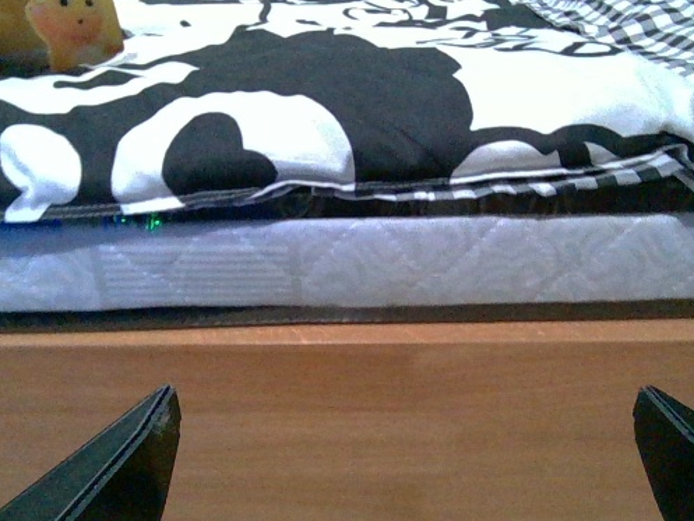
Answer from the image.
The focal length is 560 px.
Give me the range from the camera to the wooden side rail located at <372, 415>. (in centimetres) 31.2
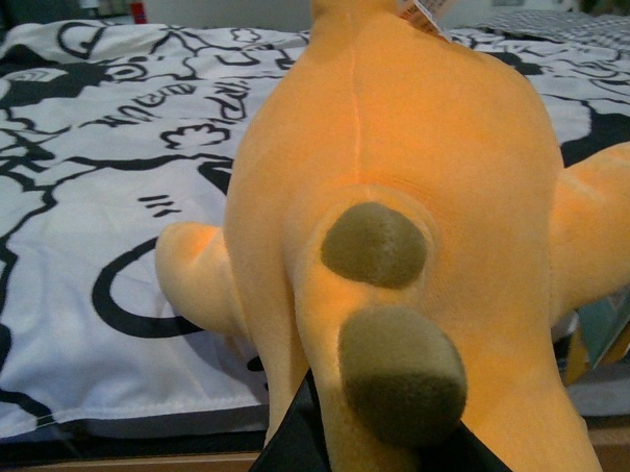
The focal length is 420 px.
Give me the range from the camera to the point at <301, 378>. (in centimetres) 10.0
